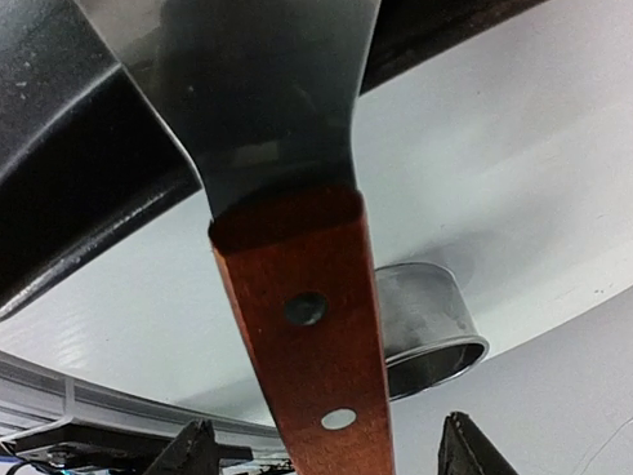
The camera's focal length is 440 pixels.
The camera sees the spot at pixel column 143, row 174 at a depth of 6.9 centimetres.
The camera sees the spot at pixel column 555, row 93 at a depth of 10.6 centimetres.
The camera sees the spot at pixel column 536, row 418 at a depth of 34.9 centimetres.
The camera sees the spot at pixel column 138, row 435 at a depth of 24.3 centimetres.
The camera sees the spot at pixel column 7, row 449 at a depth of 22.4 centimetres.
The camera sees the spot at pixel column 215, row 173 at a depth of 5.9 centimetres.
